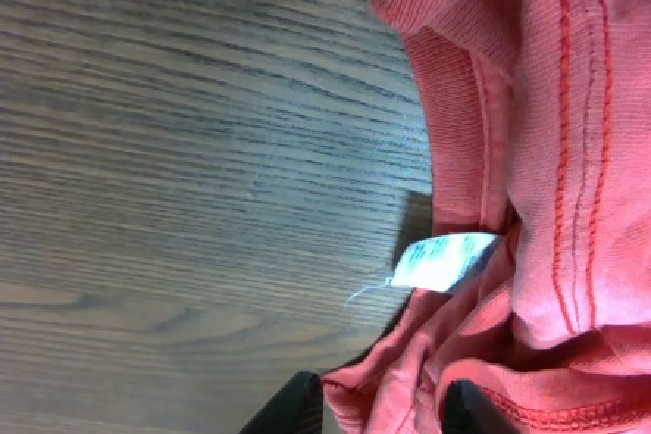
To put the small white tag where the fabric near (638,84) is, should it go right or left in the photo? Answer in JSON. Answer: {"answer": "right"}
Would the gripper fingertips overshoot the small white tag given a forward move of 8cm? Answer in JSON. Answer: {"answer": true}
Considering only the image's vertical axis, to reach the fabric near (638,84), which way does the small white tag need to move? Answer in JSON. Answer: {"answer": "up"}
From where the camera sits, is the small white tag closer or farther than the fabric near (638,84)? Answer in JSON. Answer: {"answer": "farther"}
